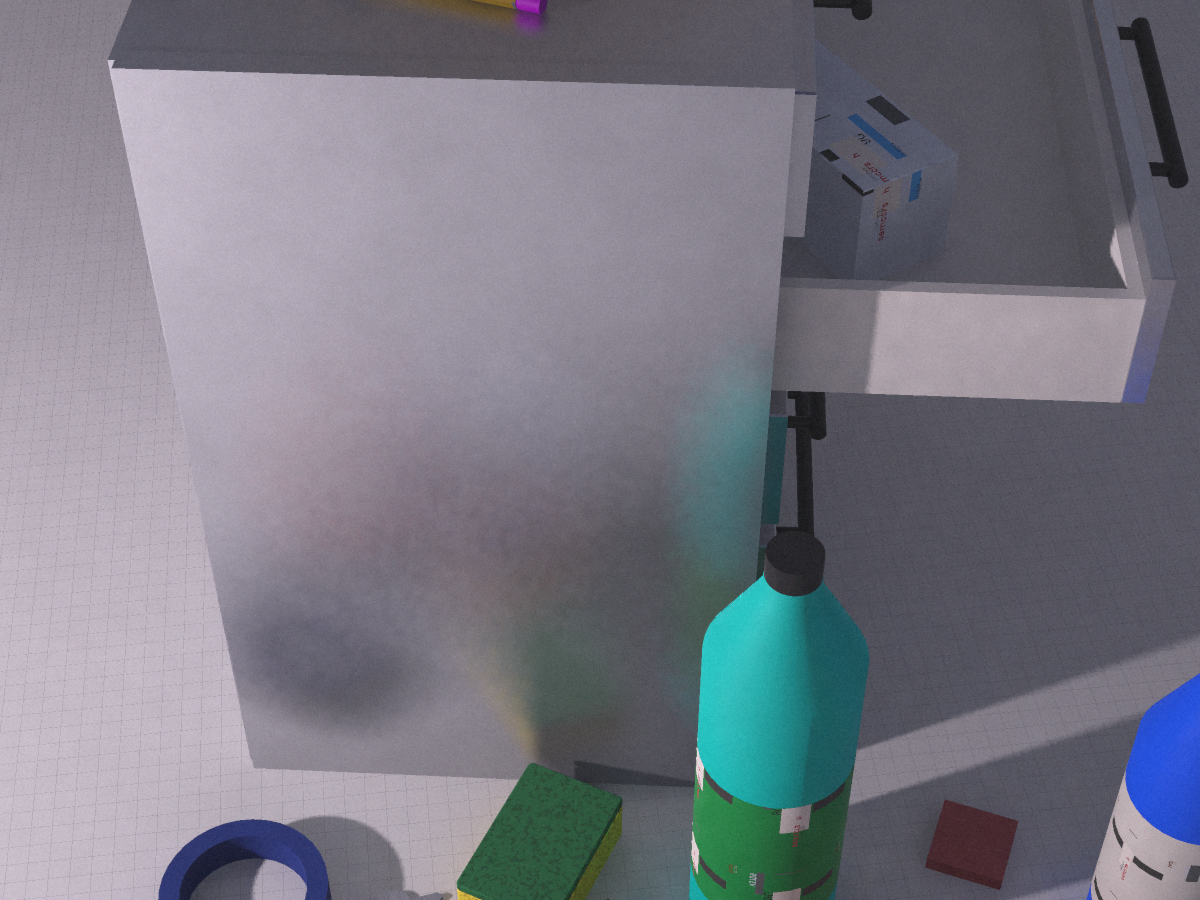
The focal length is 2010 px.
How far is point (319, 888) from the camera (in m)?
1.20
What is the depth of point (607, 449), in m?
1.07
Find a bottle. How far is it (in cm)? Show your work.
Position in the image: (777, 734)
Opposite edges: (699, 712), (860, 721)
Apparent span = √((860 − 699)² + (721 − 712)²) = 161 px
Actual span ≈ 8.5 cm
Distance from the camera = focal length × actual span / apparent span = 2010 × 8.5 / 161 = 106.1 cm
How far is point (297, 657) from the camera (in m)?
1.21
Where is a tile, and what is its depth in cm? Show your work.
Position in the image: (971, 844)
Opposite edges: (934, 833), (1008, 855)
Apparent span = √((1008 − 934)² + (855 − 833)²) = 77 px
Actual span ≈ 4.6 cm
Distance from the camera = focal length × actual span / apparent span = 2010 × 4.6 / 77 = 120.1 cm
